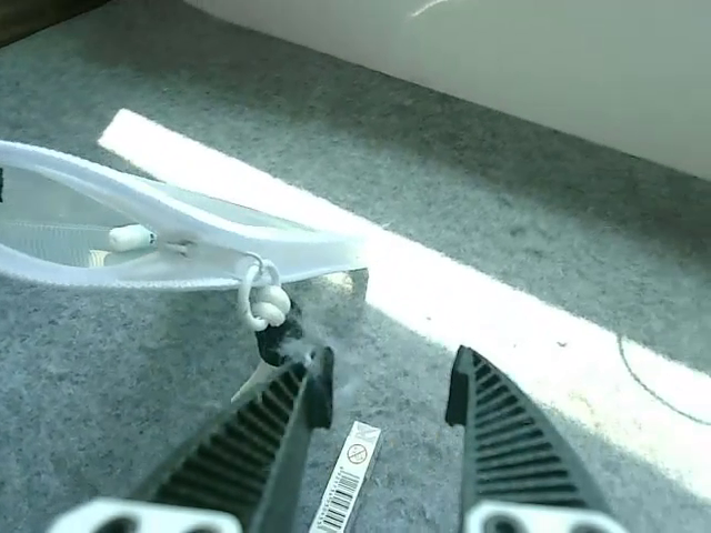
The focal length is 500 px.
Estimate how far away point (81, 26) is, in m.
0.59
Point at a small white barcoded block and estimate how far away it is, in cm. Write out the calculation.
Pixel: (347, 489)
Edge pixels: (332, 475), (361, 487)
Size in the image = sqrt((361 - 332)^2 + (487 - 475)^2) = 31 px
Real size ≈ 1.6 cm
Depth = focal length * real size / size in the image = 500 * 1.6 / 31 = 25.8 cm
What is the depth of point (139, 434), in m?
0.27
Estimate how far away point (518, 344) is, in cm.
30.5
